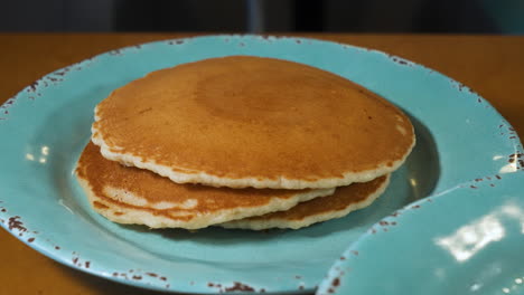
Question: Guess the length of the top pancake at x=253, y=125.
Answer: 15.0 centimeters

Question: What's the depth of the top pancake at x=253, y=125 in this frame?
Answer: 42.4 centimeters

